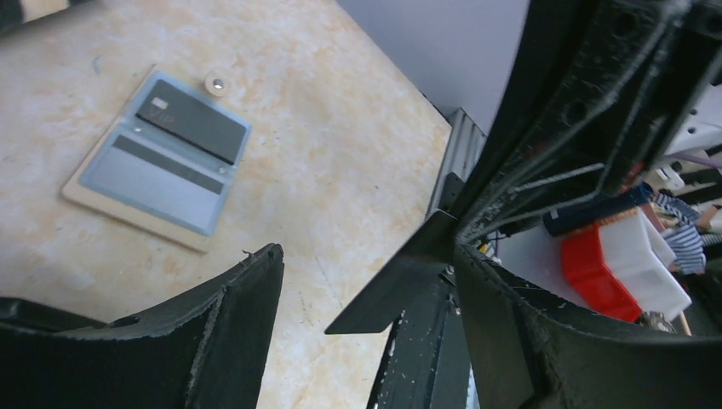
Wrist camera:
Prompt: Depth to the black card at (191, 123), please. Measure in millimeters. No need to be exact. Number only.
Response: 326

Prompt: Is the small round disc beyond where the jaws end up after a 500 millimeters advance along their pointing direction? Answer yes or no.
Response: no

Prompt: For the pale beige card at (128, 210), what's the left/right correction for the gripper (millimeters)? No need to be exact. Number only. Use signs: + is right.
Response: -175

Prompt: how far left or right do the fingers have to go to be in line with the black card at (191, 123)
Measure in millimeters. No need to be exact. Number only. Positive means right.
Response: -157

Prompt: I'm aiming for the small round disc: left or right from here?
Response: left

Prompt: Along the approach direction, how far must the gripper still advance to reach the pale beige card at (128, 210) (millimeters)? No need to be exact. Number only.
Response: 86

